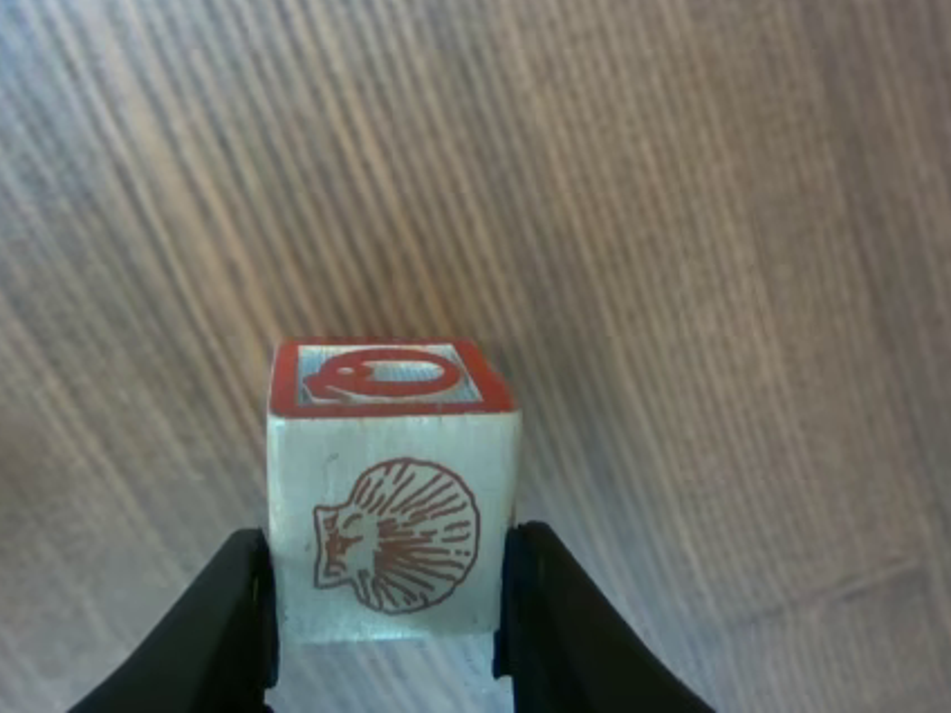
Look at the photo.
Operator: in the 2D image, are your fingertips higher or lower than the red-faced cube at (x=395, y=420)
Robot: Lower.
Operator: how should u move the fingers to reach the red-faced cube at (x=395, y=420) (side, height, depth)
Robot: Right by 1 mm, up by 23 mm and forward by 0 mm.
